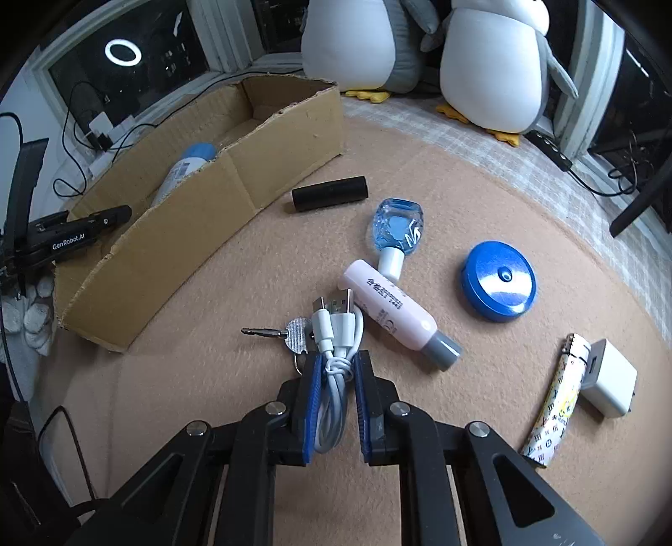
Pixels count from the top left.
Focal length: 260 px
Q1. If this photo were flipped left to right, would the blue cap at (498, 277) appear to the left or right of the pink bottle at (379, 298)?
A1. left

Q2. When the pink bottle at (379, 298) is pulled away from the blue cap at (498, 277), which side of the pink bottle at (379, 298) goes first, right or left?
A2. left

